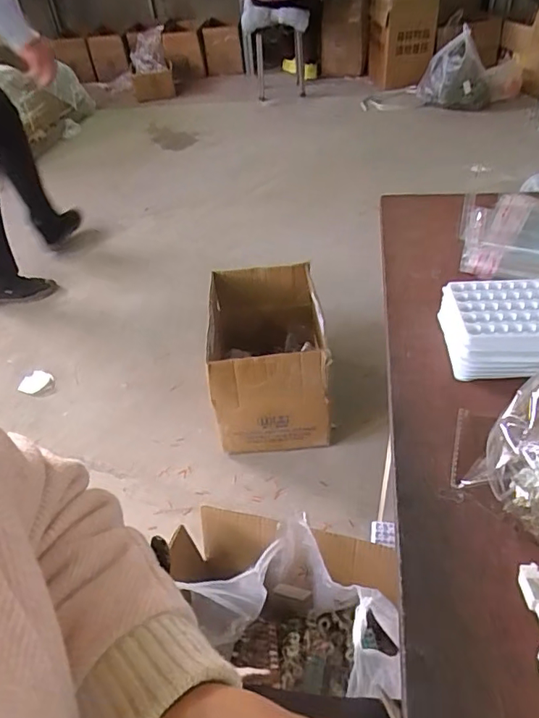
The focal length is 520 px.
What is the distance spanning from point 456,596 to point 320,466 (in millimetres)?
940

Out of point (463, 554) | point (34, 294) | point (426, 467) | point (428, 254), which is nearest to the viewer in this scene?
point (463, 554)

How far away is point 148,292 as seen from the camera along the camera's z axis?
6.236 ft

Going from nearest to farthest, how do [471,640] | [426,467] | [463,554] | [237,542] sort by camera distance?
1. [471,640]
2. [463,554]
3. [426,467]
4. [237,542]

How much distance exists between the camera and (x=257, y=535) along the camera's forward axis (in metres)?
0.842

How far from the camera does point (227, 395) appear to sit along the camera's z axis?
118.3 centimetres

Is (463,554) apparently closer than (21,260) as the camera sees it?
Yes

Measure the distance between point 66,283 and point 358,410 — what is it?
3.959ft

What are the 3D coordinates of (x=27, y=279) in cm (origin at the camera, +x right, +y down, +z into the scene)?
(-89.1, -29.5, 189.9)

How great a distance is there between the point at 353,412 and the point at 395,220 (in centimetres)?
87.3

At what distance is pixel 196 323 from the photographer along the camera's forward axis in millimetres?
1604

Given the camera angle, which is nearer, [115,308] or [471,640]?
[471,640]

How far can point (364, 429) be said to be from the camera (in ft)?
4.436

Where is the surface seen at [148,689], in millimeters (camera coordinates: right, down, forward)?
(-56, 153, 238)

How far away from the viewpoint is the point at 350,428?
1.383 m

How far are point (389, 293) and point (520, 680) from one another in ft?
1.254

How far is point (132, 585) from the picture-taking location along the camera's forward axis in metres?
0.297

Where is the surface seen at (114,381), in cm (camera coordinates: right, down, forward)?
(-48.3, 6.9, 159.9)

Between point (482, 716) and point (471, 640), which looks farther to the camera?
point (471, 640)

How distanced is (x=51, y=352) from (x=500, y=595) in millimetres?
1638

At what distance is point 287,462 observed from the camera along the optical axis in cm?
128.9

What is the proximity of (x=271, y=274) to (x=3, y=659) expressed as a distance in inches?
46.91

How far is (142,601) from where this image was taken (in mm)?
289
